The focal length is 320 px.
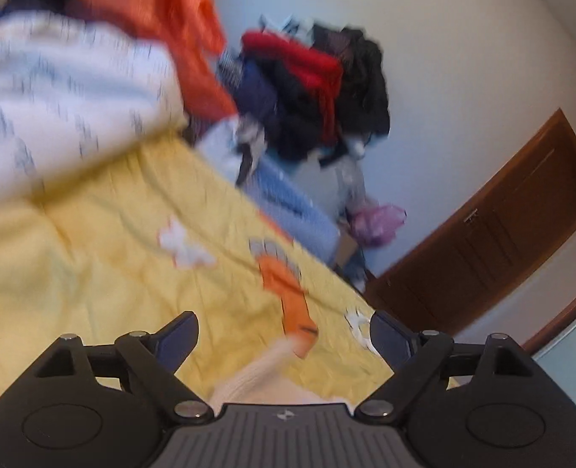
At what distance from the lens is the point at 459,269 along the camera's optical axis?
2.17 meters

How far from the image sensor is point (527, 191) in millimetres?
1846

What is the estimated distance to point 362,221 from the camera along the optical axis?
1.91 metres

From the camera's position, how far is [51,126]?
19.6 cm

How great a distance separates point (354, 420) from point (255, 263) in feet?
1.12

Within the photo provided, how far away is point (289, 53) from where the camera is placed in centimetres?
130.1

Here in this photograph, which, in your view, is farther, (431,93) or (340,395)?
(431,93)

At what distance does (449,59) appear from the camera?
168.8cm

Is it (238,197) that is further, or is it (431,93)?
(431,93)

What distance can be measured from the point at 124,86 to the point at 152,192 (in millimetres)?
126

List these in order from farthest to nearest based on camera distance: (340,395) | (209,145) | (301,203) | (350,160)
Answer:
(350,160) → (301,203) → (209,145) → (340,395)

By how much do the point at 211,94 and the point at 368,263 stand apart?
1.95 m

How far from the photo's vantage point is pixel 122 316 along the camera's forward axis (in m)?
0.20

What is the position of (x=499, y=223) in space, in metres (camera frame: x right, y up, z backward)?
(1.579, 0.089, -1.980)

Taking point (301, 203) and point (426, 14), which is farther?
point (426, 14)

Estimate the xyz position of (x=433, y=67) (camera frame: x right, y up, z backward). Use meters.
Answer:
(0.971, 1.116, -1.736)

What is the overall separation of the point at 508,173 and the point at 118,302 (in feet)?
7.93

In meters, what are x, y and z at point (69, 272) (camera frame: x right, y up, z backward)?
(-0.153, -0.026, -0.182)

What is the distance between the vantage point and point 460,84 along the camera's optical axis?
1.74 meters

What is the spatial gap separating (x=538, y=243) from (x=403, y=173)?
1.31m

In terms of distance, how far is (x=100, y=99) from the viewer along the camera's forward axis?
10.09 inches

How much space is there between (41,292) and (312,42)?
1.64 metres

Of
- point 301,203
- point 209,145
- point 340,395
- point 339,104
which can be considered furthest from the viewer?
point 339,104
